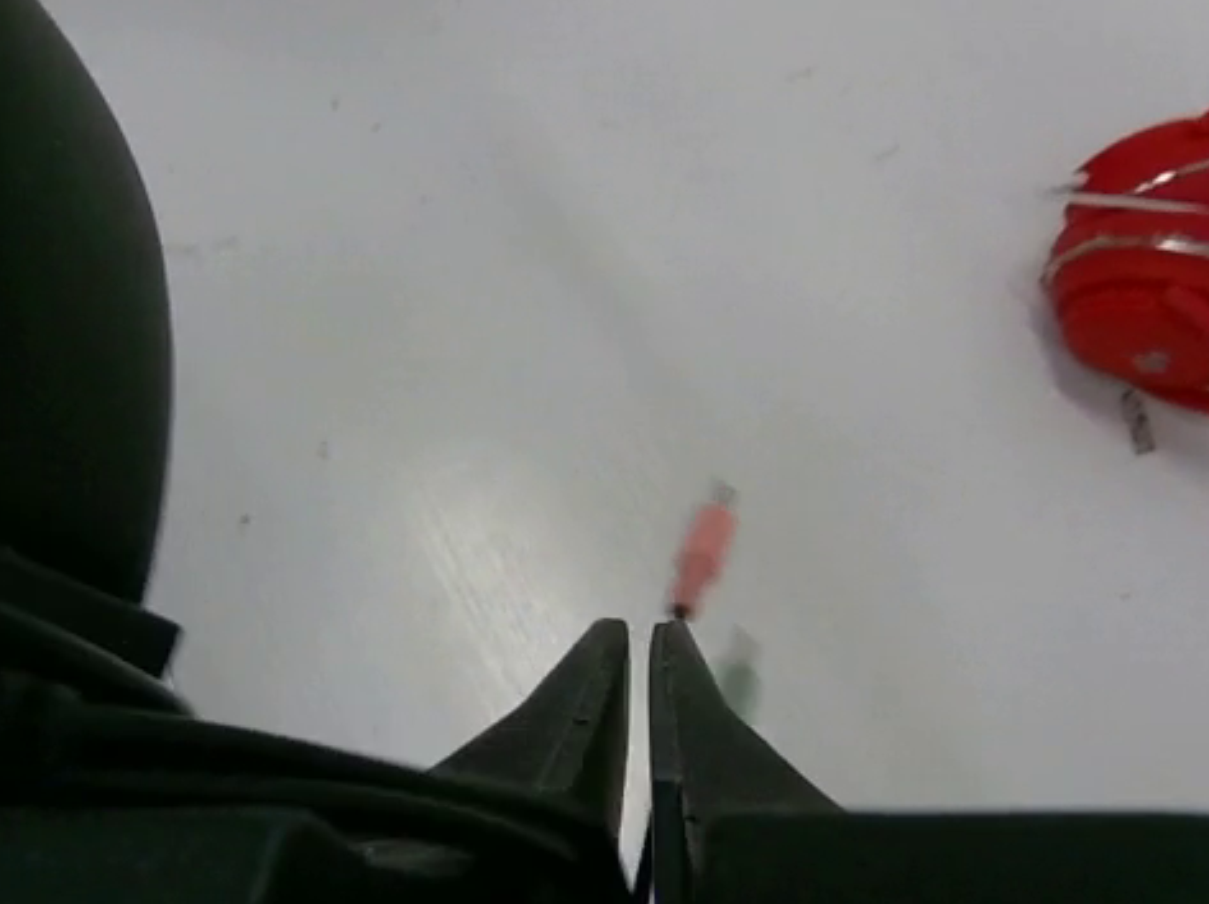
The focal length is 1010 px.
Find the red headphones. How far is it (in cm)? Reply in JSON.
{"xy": [1174, 289], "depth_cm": 36.9}
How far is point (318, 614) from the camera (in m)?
0.371
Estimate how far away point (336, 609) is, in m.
0.372
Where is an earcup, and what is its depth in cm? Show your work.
Position in the image: (1110, 277)
Edge pixels: (1171, 215), (1171, 389)
Span in pixels = 389 - 215 = 174 px
Physical span: about 6.9 cm
Depth = focal length * physical span / span in pixels = 1010 * 6.9 / 174 = 40.1 cm
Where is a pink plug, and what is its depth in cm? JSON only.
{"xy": [709, 540], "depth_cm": 39.1}
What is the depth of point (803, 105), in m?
0.494
